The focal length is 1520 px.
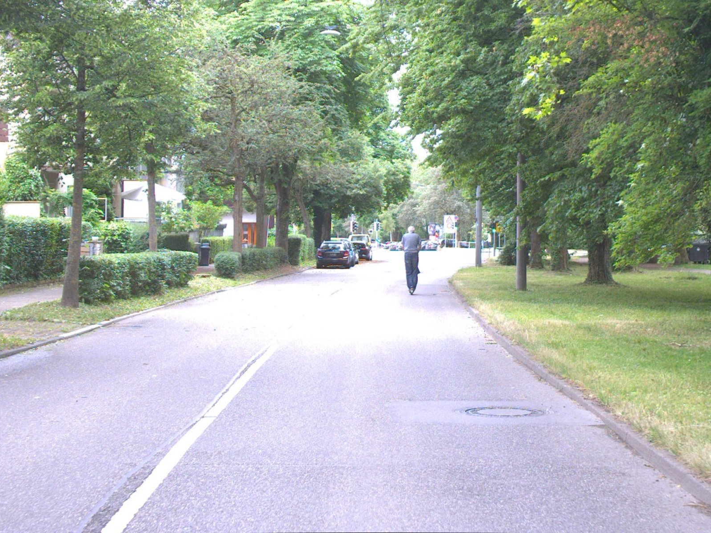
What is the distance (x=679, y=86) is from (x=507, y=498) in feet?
43.7

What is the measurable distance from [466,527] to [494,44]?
31.3 metres

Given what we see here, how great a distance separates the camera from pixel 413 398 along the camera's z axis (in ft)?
48.0

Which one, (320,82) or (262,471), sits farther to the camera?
(320,82)

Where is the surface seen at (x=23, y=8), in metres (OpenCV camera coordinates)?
(-4.54, -3.50, 20.84)

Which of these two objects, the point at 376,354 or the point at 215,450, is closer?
the point at 215,450

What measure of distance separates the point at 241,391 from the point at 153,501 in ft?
21.0

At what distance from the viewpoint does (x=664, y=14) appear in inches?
957

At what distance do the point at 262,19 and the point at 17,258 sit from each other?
33.4 metres

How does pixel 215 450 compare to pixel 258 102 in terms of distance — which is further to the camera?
pixel 258 102

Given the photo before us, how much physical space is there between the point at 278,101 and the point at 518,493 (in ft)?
150

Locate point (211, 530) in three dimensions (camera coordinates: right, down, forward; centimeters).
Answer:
(-75, 137, 798)

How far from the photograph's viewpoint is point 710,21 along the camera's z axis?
21915 mm

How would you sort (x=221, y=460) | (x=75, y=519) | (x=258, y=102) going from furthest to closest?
(x=258, y=102) → (x=221, y=460) → (x=75, y=519)

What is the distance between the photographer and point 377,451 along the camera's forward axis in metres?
11.0

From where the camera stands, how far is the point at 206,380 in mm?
16403

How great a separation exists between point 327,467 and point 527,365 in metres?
9.17

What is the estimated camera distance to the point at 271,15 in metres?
66.8

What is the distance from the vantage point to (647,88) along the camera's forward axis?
21.9 meters

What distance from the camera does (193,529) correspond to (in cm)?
803

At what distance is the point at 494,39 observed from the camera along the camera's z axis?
37.2m

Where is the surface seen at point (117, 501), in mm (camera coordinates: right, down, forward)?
(-1376, 1350, 8834)

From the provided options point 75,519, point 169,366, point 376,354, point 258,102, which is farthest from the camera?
point 258,102
